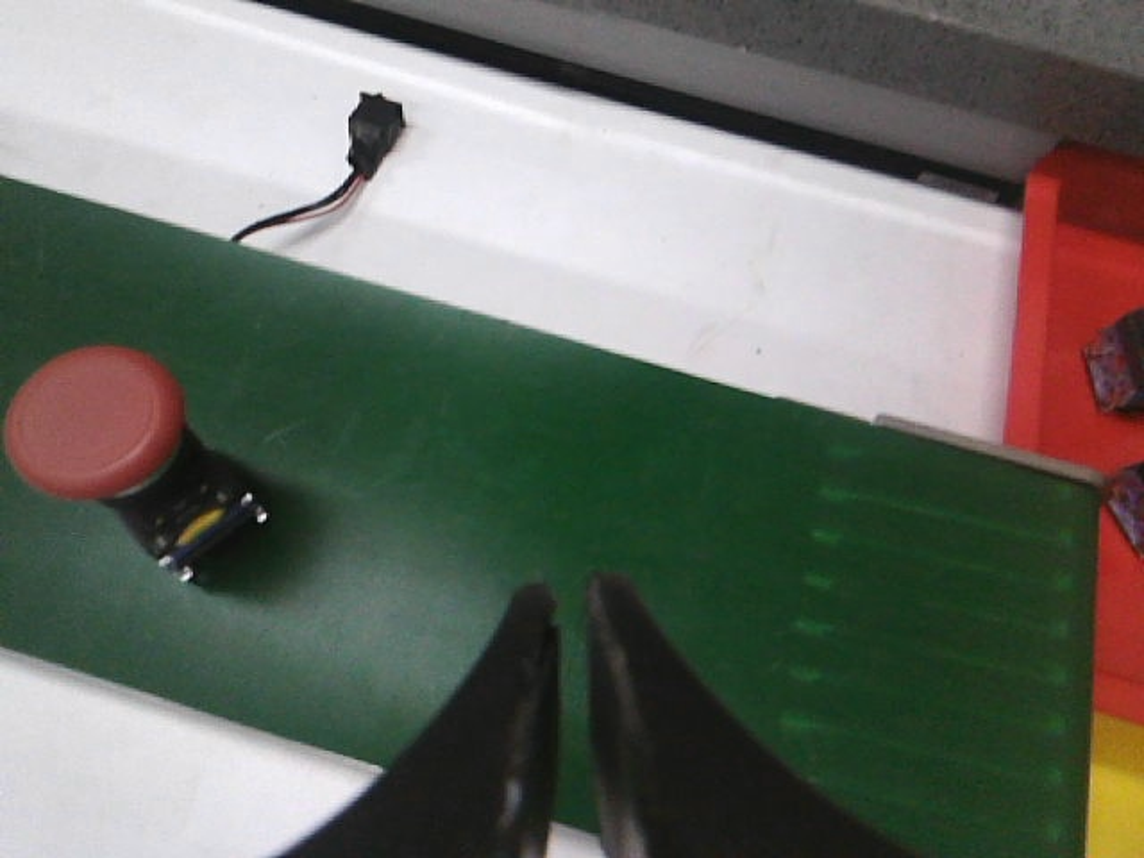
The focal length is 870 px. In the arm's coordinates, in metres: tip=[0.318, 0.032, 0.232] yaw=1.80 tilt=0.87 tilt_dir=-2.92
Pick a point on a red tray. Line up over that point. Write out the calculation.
Red tray: pixel (1073, 358)
Spot straight below the gripper: (583, 648)
Error right in the image ≈ 0.216 m
Error up in the image ≈ 0.170 m
Image right, in the arm's axes = (cos(yaw), sin(yaw)) = (cos(1.80), sin(1.80)) = (-0.227, 0.974)
Image up, in the arm's axes = (-sin(yaw), cos(yaw)) = (-0.974, -0.227)
Move = error right · image right + error up · image up = 0.216 · (-0.227, 0.974) + 0.170 · (-0.974, -0.227) = (-0.215, 0.172) m
Goal = tip + move = (0.318, 0.032) + (-0.215, 0.172) = (0.103, 0.204) m
Length of the move = √((-0.215)² + 0.172²) = 0.275 m
Lined up before the move (within 0.02 m)? 0.275 ≥ 0.02, so no
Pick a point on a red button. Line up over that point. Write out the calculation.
Red button: pixel (95, 424)
Spot straight below the gripper: (583, 648)
Error right in the image ≈ -0.112 m
Error up in the image ≈ 0.072 m
Image right, in the arm's axes = (cos(yaw), sin(yaw)) = (cos(1.80), sin(1.80)) = (-0.227, 0.974)
Image up, in the arm's axes = (-sin(yaw), cos(yaw)) = (-0.974, -0.227)
Move = error right · image right + error up · image up = -0.112 · (-0.227, 0.974) + 0.072 · (-0.974, -0.227) = (-0.045, -0.125) m
Goal = tip + move = (0.318, 0.032) + (-0.045, -0.125) = (0.273, -0.093) m
Length of the move = √((-0.045)² + (-0.125)²) = 0.133 m
Lined up before the move (within 0.02 m)? 0.133 ≥ 0.02, so no
